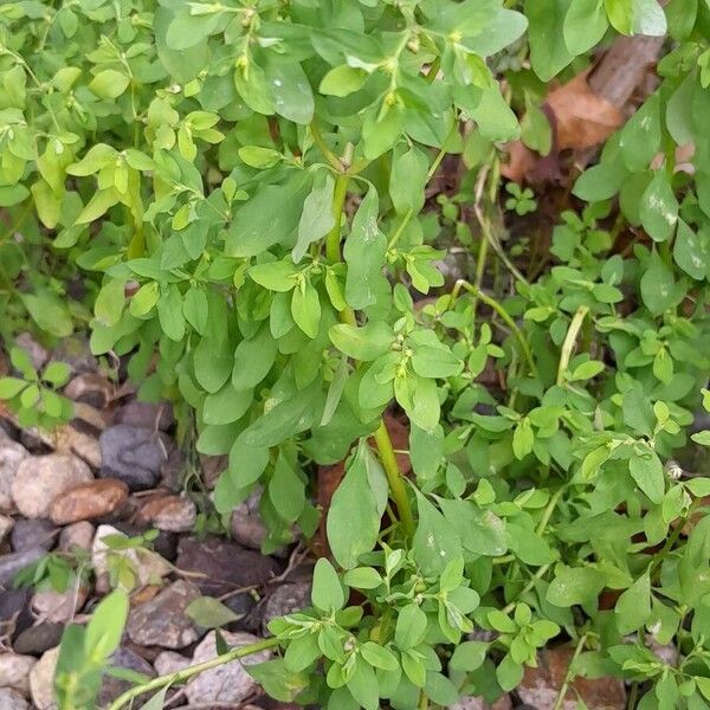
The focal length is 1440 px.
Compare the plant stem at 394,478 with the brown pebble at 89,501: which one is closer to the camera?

the plant stem

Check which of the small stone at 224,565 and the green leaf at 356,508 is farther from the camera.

the small stone

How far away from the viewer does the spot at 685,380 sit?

about 38.6 cm

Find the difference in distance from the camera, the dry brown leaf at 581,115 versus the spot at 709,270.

about 7.0 cm

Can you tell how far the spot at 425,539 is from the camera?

about 33.4 cm

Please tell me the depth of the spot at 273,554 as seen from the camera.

about 40.6 cm

